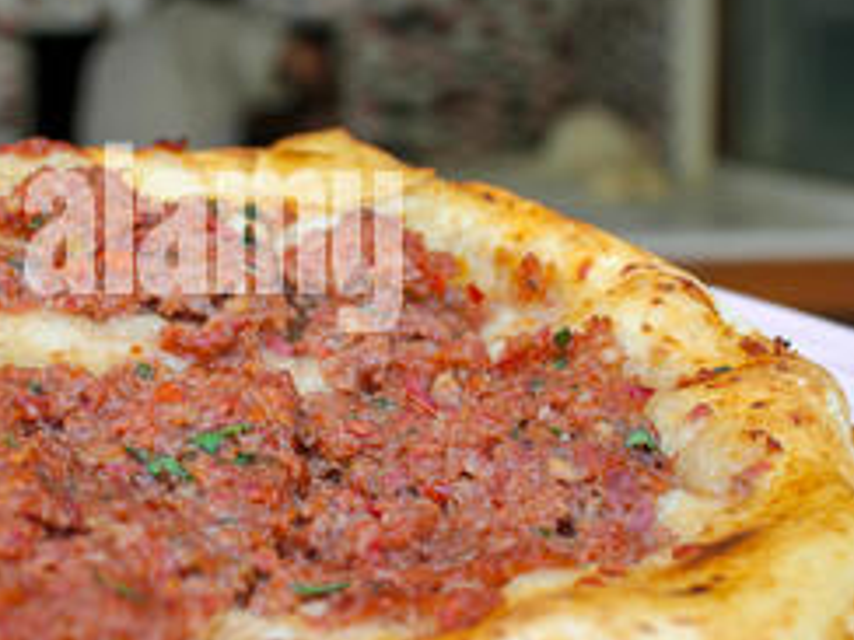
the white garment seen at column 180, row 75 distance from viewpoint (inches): 187.5
